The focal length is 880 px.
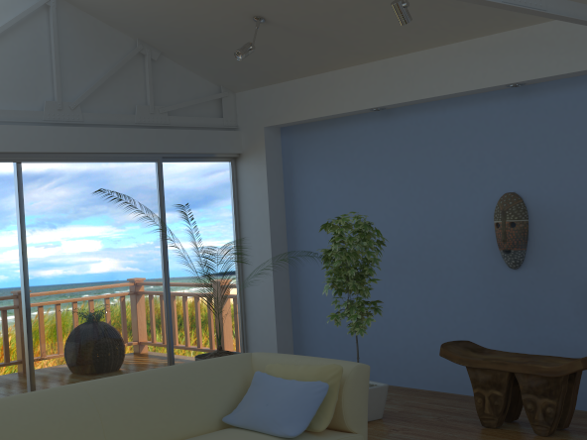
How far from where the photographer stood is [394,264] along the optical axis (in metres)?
7.05

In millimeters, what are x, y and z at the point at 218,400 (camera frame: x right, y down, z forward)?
(-388, 938, 4529)

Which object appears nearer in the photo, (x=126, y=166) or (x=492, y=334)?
(x=492, y=334)

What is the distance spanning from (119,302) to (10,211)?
47.2 inches

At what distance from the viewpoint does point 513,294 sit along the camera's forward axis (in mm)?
6311

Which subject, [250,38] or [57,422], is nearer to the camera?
[57,422]

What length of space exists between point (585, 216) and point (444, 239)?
1112 millimetres

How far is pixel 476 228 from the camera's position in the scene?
650 centimetres

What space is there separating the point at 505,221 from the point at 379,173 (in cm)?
125

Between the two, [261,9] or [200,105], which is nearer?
[261,9]

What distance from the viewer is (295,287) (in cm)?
784

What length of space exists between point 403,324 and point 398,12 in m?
2.60

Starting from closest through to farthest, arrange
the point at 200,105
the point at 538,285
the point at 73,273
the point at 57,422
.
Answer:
1. the point at 57,422
2. the point at 538,285
3. the point at 73,273
4. the point at 200,105

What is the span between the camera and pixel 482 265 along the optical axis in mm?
6476

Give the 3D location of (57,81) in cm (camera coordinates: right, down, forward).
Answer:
(-183, -107, 669)

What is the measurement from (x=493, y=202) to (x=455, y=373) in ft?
4.32

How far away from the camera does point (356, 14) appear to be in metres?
6.18

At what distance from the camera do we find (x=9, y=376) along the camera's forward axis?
634cm

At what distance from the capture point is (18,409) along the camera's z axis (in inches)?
151

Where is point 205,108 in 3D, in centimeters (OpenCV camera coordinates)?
(-78, -99, 780)

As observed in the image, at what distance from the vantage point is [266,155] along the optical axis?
25.4 feet

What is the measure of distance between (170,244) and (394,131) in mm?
1965

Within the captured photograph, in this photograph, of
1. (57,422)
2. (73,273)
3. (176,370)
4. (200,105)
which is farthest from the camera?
(200,105)
